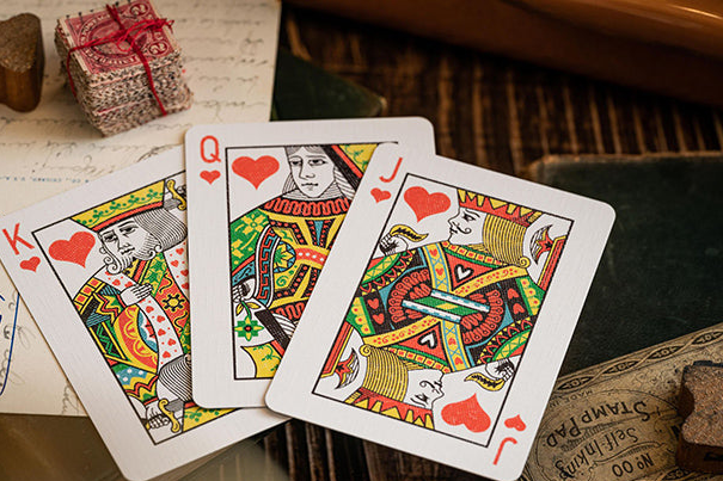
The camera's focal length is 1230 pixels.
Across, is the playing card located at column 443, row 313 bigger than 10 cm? no
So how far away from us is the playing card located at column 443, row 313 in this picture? 12.5 in
